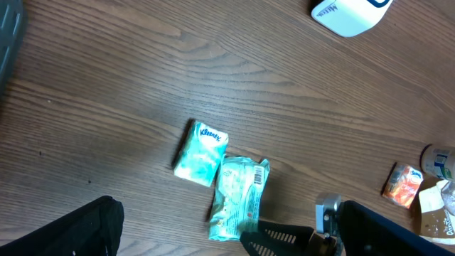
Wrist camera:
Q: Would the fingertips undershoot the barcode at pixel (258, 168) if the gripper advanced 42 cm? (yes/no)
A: no
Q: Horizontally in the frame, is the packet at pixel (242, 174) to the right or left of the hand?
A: right
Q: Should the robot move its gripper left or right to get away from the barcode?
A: left
